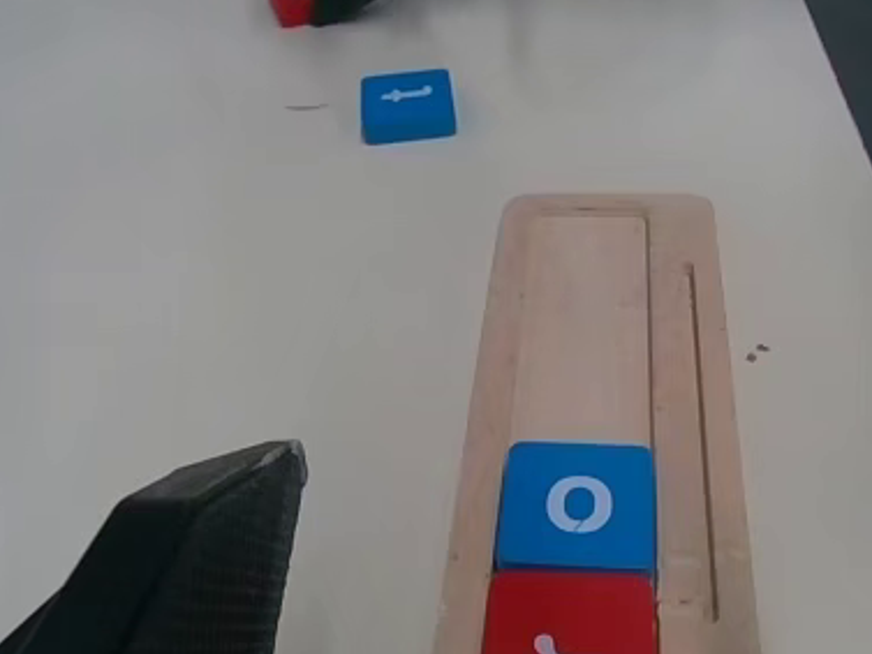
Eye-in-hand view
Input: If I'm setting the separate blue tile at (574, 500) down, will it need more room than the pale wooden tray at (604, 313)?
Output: no
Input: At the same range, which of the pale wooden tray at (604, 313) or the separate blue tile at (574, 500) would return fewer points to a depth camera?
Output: the separate blue tile
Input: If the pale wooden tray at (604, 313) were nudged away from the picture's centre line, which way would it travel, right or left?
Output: right
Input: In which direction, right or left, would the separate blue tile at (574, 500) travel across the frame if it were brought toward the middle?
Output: left
